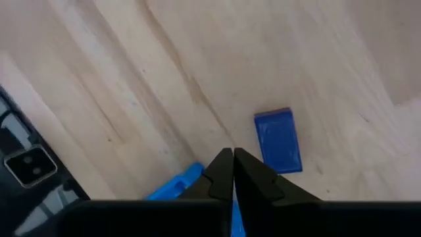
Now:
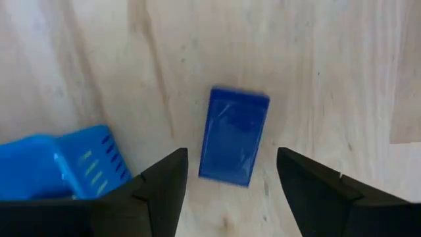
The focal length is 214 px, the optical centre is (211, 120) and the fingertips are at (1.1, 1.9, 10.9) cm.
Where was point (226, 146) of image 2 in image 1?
[277, 150]
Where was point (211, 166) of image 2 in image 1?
[272, 165]
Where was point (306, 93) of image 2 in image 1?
[315, 96]
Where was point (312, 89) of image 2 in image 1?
[318, 91]
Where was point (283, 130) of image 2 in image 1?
[311, 124]
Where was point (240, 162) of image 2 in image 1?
[290, 156]
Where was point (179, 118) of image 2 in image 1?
[240, 142]
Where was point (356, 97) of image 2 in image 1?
[352, 86]
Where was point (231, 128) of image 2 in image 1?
[275, 137]
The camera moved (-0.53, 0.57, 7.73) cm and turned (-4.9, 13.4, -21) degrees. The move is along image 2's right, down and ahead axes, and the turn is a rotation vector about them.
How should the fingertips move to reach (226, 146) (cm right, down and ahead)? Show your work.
In image 1: (277, 150)
Lens distortion: small
With the camera's turn undone = (277, 150) rotated by (4.9, -13.4, 21) degrees = (215, 143)
Parallax in x = 215 - 226 = -11 px
Pixels from centre = 215 - 211 = 4 px
Depth = (focal length × move right - pixels from centre × move ahead) / parallax = (214 × (-0.53) - 4 × 7.73) / (-11) = (-113.42 - 30.92) / (-11) = -144.34 / (-11) = 13.1 cm
Right of the camera = (x - centre x) × depth / focal length = (226 - 211) × 13.1 / 214 = 0.9 cm
Down from the camera = (y - centre y) × depth / focal length = (146 - 120) × 13.1 / 214 = 1.6 cm
Offset = (right, down, depth) - fingertips = (0.9, 1.6, 13.1) - (1.1, 1.9, 10.9) = (-0.2, -0.3, 2.2) cm
Would the fingertips close on that exact spot? no
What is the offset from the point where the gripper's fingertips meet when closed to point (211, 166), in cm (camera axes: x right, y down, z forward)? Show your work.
In image 1: (272, 165)
Lens distortion: small
With the camera's turn undone = (272, 165) rotated by (4.9, -13.4, 21) degrees = (205, 155)
Parallax in y = 155 - 166 = -11 px
Pixels from centre = 155 - 120 = 35 px
Depth = (focal length × move down - pixels from centre × move ahead) / parallax = (214 × 0.57 - 35 × 7.73) / (-11) = (121.98 - 270.55) / (-11) = -148.57 / (-11) = 13.5 cm
Right of the camera = (x - centre x) × depth / focal length = (211 - 211) × 13.5 / 214 = 0.0 cm
Down from the camera = (y - centre y) × depth / focal length = (166 - 120) × 13.5 / 214 = 2.9 cm
Offset = (right, down, depth) - fingertips = (0.0, 2.9, 13.5) - (1.1, 1.9, 10.9) = (-1.1, 1.0, 2.6) cm
Would the fingertips close on that exact spot? no
